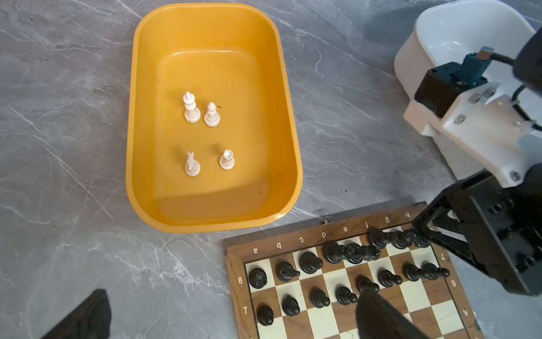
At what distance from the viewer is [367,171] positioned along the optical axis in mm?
342

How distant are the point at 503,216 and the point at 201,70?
1.045 feet

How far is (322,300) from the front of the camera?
25.4 centimetres

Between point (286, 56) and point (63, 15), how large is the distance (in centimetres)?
32.4

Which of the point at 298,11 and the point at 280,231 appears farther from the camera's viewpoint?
the point at 298,11

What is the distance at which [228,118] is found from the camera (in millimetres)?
320

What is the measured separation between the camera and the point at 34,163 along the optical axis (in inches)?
10.17

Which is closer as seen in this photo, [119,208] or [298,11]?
[119,208]

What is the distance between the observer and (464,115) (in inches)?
8.45

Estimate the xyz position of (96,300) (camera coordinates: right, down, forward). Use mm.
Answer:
(-60, 41, 81)

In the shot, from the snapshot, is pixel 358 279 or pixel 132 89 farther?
pixel 358 279

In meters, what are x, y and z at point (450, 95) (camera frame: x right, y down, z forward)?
(0.131, -0.052, 0.210)

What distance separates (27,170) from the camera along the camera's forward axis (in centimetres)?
25.5

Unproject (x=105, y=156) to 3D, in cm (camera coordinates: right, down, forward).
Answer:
(-19.7, -1.4, 27.8)

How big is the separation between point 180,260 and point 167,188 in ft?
0.243

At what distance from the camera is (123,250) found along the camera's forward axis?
25.6cm

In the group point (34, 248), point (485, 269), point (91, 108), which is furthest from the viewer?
point (91, 108)

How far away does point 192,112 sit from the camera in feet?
0.973

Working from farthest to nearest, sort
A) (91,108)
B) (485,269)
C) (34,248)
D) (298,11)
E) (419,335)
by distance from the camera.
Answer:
(298,11), (91,108), (34,248), (485,269), (419,335)

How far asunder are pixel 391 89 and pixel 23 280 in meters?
0.493

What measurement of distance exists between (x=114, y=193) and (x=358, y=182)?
0.950ft

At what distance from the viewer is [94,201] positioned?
0.860 ft

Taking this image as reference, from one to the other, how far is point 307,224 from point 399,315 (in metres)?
0.223
